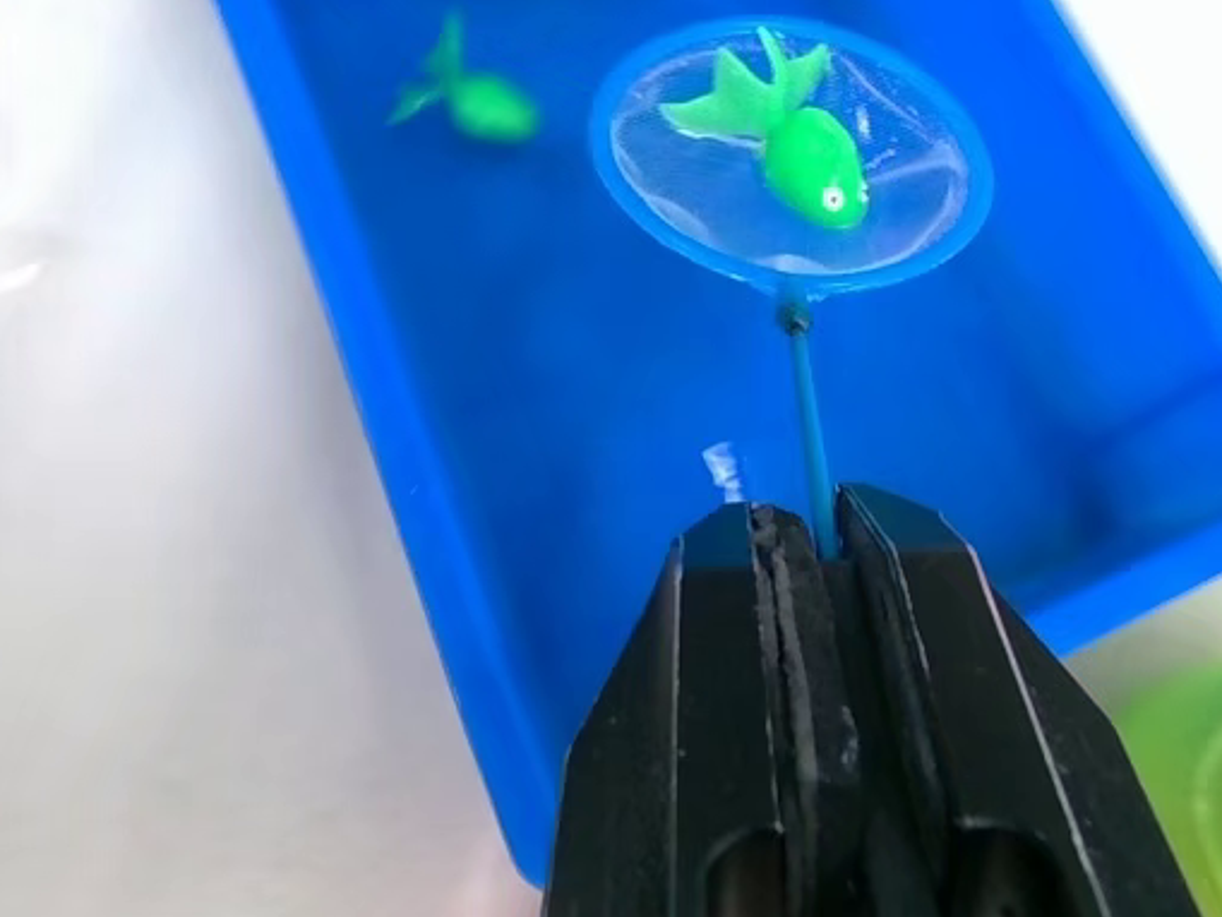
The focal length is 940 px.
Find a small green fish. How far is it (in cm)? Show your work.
Pixel: (493, 109)
Edge pixels: (426, 71), (532, 136)
Size in the image = √((532 - 426)² + (136 - 71)²) = 124 px
Actual size ≈ 3.4 cm
Distance = focal length · actual size / size in the image = 940 · 3.4 / 124 = 25.8 cm
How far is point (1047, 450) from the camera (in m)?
0.251
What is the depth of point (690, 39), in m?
0.184
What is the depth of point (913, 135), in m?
0.188
